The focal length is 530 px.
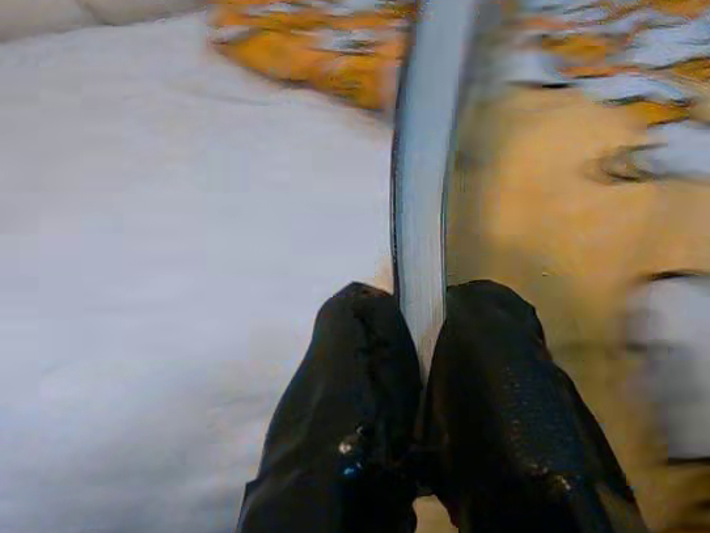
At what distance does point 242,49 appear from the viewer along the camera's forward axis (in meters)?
0.818

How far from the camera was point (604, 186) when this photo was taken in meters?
0.359

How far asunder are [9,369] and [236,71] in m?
0.595

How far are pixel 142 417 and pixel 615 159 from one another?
0.370 m

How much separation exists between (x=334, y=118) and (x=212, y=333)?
14.01 inches

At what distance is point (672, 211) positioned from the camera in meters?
0.347

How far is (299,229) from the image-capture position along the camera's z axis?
45.4cm

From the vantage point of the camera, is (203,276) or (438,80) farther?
(203,276)

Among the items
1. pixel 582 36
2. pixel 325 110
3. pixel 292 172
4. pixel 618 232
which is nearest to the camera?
pixel 618 232

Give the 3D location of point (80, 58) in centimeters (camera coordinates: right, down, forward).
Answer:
(-49.2, -37.5, 95.6)

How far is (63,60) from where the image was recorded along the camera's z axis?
951 mm

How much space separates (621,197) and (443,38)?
0.322m

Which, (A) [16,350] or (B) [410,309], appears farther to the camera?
(A) [16,350]

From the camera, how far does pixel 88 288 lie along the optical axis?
0.418 meters

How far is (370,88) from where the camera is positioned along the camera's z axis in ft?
1.908

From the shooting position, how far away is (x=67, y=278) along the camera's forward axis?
0.431 meters

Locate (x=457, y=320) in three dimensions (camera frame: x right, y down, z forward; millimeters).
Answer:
(14, 7, 74)

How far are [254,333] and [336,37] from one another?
710mm

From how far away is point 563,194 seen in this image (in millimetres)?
361

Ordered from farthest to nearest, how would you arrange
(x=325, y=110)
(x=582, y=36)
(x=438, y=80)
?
(x=582, y=36)
(x=325, y=110)
(x=438, y=80)

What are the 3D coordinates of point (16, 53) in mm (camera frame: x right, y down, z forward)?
(-648, -410, 1024)

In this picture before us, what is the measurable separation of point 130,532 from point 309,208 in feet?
0.911

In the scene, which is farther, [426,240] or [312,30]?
[312,30]
